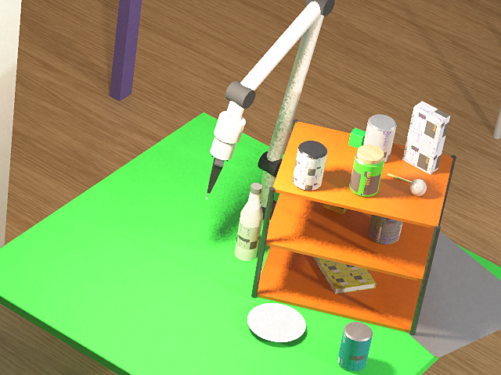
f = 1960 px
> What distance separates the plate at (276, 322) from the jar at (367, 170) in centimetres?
~48cm
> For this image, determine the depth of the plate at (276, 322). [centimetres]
~508cm
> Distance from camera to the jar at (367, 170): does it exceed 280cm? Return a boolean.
true
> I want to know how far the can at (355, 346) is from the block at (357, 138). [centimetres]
~57cm
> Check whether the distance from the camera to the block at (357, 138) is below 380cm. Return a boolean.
false
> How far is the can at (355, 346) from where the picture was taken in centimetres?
~491cm
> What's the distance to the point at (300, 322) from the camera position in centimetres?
~508cm
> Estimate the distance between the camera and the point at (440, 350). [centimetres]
~508cm
